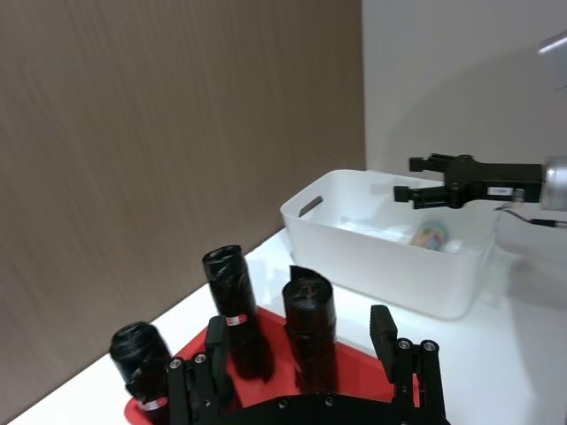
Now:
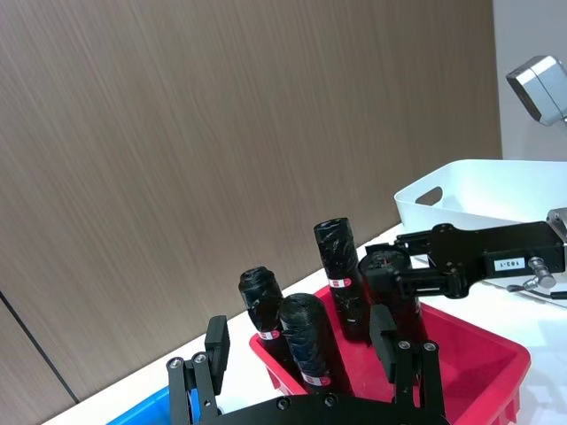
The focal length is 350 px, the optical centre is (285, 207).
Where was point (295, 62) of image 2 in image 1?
[170, 52]
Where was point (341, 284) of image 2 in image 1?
[236, 322]
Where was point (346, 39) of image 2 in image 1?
[229, 32]
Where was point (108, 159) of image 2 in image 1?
out of view
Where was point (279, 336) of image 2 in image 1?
[167, 404]
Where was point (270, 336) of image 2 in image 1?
[155, 406]
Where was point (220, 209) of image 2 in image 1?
[71, 233]
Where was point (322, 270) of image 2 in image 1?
[201, 289]
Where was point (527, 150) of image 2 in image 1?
[385, 158]
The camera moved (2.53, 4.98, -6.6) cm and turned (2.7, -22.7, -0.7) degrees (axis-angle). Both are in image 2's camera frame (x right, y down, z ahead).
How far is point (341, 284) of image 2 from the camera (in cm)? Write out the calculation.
Match in image 1: (236, 322)
Lens distortion: small
Corrected for the turn = (236, 322) rotated by (-2.7, 22.7, 0.7) degrees = (376, 344)
Shift in y = 344 - 284 = 60 px
Pixels from centre = 344 - 207 = 137 px
Depth = (focal length * move down - pixels from centre * move ahead) / shift = (350 * 4.98 - 137 * (-6.6)) / 60 = (1743 - (-904.2)) / 60 = 2647.2 / 60 = 44.1 cm
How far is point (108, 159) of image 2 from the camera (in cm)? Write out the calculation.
Match in image 1: out of view, so can't triangulate
Depth: about 47.9 cm
